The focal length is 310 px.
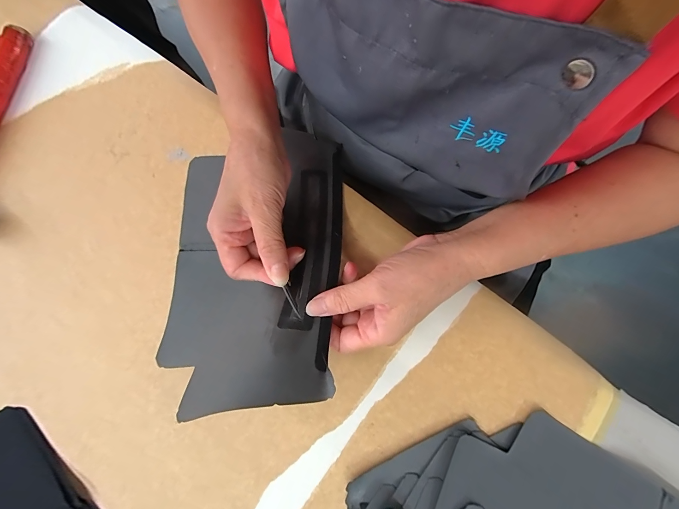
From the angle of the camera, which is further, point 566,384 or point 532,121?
point 566,384

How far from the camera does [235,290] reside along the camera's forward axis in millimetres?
282

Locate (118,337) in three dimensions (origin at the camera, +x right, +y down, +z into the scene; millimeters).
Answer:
(-206, 77, 286)

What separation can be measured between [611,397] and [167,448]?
0.393 meters

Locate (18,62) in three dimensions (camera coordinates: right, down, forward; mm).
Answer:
(-365, -218, 347)

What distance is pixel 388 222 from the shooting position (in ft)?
1.028

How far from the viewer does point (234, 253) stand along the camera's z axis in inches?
9.88

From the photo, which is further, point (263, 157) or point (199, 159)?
point (199, 159)

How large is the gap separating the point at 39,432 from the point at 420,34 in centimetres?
42.7

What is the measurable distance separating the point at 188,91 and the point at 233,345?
29.1 centimetres

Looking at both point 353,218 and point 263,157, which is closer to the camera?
point 263,157

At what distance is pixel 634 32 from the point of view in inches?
5.48

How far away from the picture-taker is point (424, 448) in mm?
262

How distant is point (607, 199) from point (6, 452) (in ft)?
1.715

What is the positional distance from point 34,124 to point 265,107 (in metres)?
0.287

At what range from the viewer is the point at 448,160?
0.246 meters

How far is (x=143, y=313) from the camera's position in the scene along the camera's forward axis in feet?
0.962

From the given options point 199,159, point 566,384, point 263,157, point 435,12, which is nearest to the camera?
point 435,12

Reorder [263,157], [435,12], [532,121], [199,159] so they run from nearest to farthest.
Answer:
[435,12], [532,121], [263,157], [199,159]

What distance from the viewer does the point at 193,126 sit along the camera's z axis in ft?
1.120

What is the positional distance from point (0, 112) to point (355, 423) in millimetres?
497

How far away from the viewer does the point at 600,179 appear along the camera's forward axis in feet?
0.775

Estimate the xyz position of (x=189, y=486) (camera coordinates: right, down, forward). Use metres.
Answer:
(-0.126, 0.195, 0.257)
